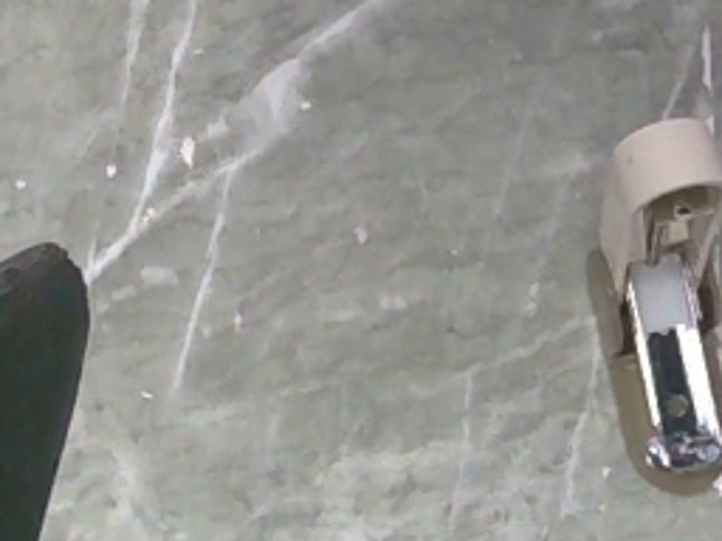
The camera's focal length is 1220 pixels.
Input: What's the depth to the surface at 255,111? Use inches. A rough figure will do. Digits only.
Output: 12
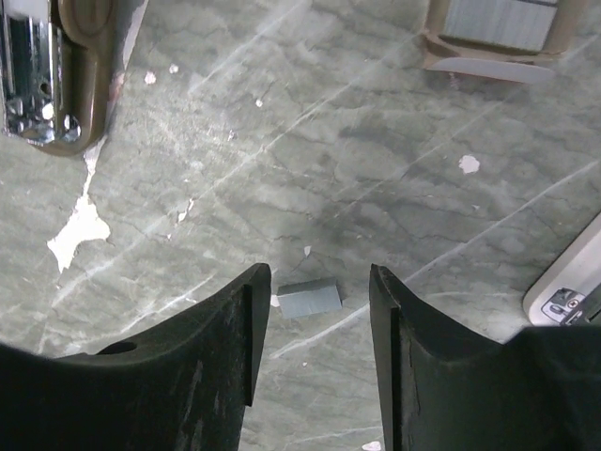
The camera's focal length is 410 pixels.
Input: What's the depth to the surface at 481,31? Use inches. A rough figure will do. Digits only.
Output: 5
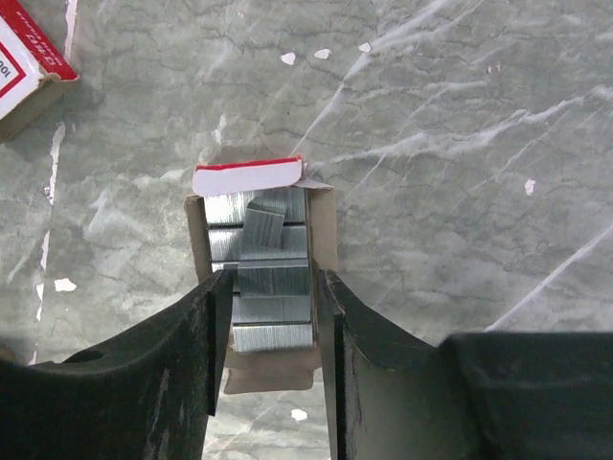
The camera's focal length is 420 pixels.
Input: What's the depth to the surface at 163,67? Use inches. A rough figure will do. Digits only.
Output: 5
